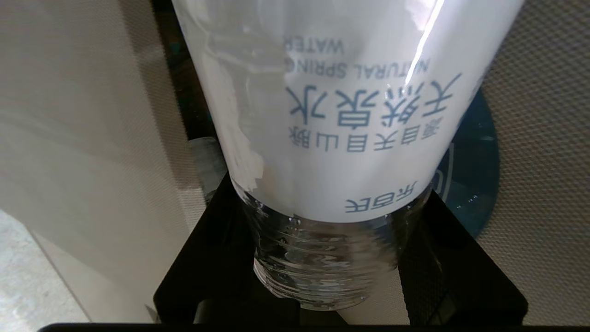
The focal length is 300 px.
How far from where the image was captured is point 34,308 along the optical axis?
618 millimetres

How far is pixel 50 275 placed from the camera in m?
0.632

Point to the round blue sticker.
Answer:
[474, 175]

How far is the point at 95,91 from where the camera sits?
0.550 ft

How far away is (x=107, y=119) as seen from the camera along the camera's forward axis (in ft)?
0.578

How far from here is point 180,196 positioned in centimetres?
18.3

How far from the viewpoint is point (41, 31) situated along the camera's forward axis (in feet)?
0.538
